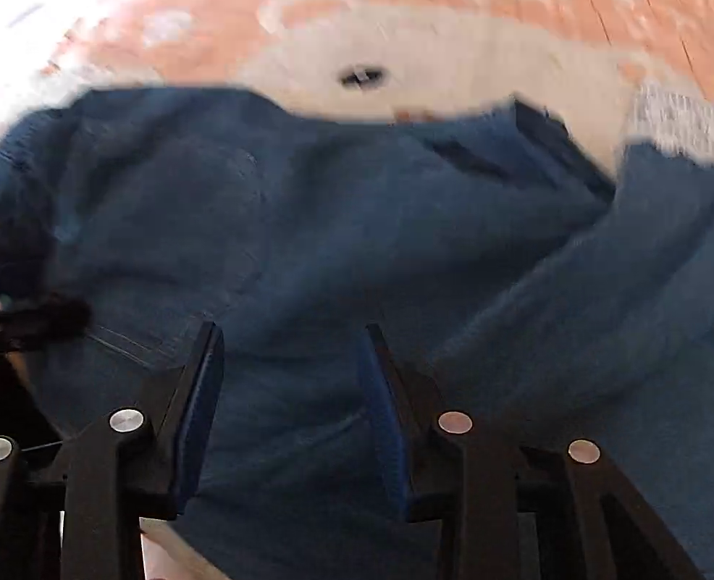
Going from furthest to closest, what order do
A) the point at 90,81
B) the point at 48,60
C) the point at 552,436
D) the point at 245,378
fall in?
the point at 48,60 > the point at 90,81 > the point at 245,378 > the point at 552,436

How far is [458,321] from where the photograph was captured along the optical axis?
14.2cm

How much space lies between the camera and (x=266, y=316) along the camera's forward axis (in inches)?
6.12

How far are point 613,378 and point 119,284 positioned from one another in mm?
188

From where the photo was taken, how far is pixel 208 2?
363 millimetres

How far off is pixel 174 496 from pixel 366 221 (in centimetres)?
11.6

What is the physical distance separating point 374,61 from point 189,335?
0.215m

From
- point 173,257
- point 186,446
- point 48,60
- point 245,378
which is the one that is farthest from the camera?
point 48,60

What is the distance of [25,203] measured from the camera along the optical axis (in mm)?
171

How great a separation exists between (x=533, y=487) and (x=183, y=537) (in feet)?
0.362

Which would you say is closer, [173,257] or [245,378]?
[245,378]

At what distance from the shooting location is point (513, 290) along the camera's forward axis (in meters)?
0.139

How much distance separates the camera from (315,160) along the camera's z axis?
7.00 inches

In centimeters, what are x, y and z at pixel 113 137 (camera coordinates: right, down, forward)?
(-11.3, -7.0, 17.6)

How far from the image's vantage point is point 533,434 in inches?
4.86

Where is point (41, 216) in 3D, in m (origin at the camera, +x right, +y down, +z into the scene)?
(-0.152, -0.031, 0.174)

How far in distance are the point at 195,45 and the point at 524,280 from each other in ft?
1.058

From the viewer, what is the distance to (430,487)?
2.80 inches

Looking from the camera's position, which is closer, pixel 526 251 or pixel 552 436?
pixel 552 436

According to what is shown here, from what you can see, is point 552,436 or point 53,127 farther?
point 53,127

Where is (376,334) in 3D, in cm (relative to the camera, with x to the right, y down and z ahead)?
(0.5, 1.1, 11.5)

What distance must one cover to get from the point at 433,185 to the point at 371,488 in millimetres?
105

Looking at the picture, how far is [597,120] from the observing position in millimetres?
218
